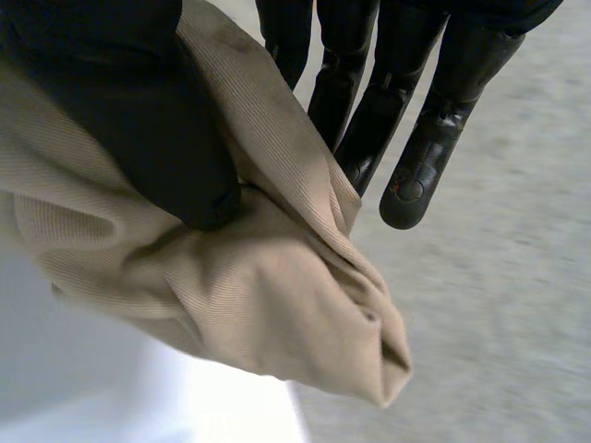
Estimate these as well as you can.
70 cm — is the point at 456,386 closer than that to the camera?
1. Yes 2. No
1.
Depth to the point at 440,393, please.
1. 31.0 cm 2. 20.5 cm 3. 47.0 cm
3.
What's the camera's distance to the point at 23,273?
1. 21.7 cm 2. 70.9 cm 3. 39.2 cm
1.
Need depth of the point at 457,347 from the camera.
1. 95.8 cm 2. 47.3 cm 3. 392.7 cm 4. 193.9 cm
2.
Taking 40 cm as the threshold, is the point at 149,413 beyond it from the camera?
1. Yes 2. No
2.
